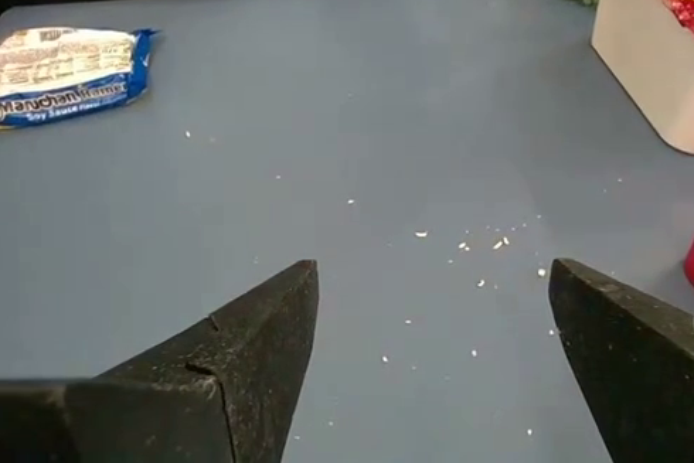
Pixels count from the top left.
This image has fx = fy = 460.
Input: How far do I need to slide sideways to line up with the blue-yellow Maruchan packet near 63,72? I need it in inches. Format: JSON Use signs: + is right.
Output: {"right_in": -11.2}
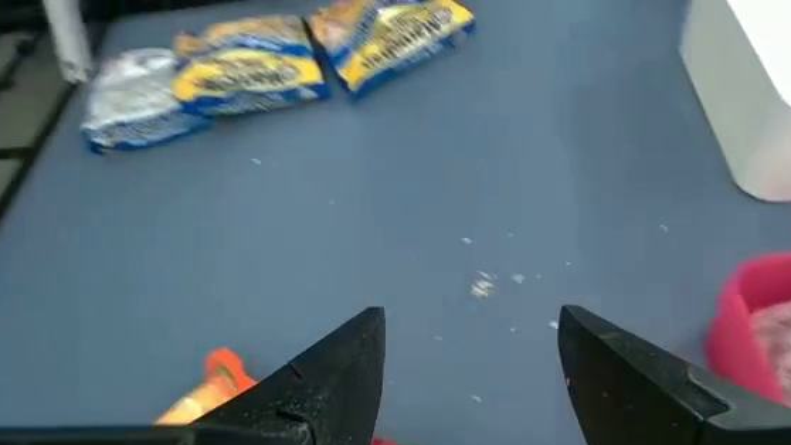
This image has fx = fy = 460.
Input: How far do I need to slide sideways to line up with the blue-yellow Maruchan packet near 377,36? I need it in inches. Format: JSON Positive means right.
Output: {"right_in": -2.6}
